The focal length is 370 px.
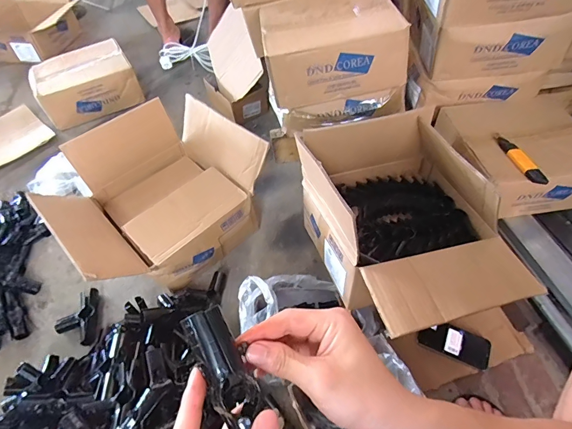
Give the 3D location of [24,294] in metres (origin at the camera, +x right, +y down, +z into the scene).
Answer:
(-0.637, 0.196, 0.952)

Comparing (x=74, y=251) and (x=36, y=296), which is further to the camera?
(x=36, y=296)

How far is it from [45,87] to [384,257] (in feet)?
4.288

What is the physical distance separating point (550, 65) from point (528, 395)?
2.612ft

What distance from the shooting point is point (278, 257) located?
98.7 cm

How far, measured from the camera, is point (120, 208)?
3.398 feet

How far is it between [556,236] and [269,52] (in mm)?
813

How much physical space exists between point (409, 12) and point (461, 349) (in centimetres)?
93.9

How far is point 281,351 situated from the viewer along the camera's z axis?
0.290 m

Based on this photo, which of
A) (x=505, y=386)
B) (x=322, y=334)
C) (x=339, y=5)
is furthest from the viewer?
(x=339, y=5)

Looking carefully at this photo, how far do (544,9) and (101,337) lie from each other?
120.1cm

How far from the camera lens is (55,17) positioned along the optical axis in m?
1.762

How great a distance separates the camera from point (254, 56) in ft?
3.773

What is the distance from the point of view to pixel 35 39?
5.521 feet

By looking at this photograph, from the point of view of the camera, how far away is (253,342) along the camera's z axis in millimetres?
292

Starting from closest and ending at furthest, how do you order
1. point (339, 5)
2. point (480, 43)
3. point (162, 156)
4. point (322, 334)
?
1. point (322, 334)
2. point (480, 43)
3. point (339, 5)
4. point (162, 156)

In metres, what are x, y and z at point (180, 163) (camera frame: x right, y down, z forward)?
(-0.304, -0.147, 1.103)

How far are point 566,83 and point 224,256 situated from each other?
3.515 feet

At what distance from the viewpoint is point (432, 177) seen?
35.15 inches

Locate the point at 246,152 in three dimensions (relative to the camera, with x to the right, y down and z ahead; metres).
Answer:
(-0.094, -0.151, 0.916)

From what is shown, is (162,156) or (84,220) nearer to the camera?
(84,220)

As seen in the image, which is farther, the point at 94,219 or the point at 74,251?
the point at 94,219

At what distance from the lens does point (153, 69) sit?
1.627m
